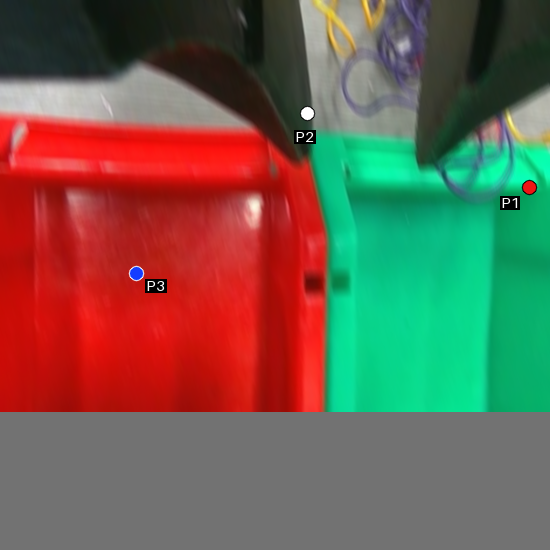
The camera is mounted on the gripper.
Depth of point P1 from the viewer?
Somewhere near 8.9 in.
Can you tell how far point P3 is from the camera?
Somewhere near 9.2 in.
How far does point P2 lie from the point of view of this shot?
That's 5.0 in.
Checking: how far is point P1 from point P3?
My estimate is 7.3 in.
